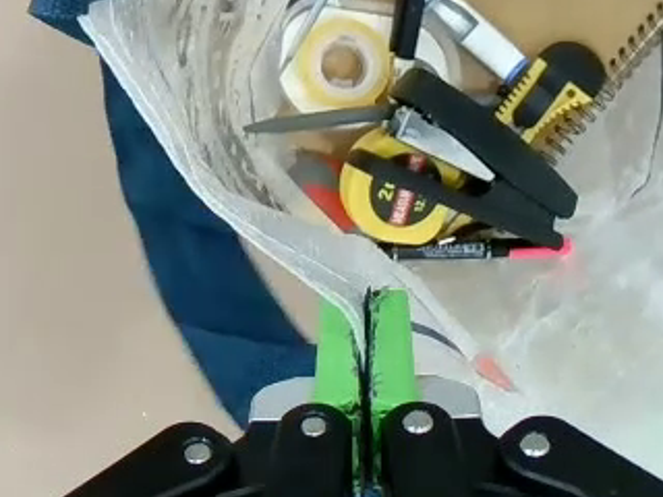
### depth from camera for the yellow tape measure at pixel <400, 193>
The yellow tape measure at pixel <400, 193> has a depth from the camera of 14.6 in.

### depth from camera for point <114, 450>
Point <114, 450> has a depth from the camera of 18.5 in.

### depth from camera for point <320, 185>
Point <320, 185> has a depth from the camera of 15.3 in.

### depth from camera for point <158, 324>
Point <158, 324> has a depth from the camera of 17.4 in.

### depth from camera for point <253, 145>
Point <253, 145> has a depth from the camera of 15.1 in.

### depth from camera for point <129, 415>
Point <129, 415> has a depth from the camera of 18.2 in.

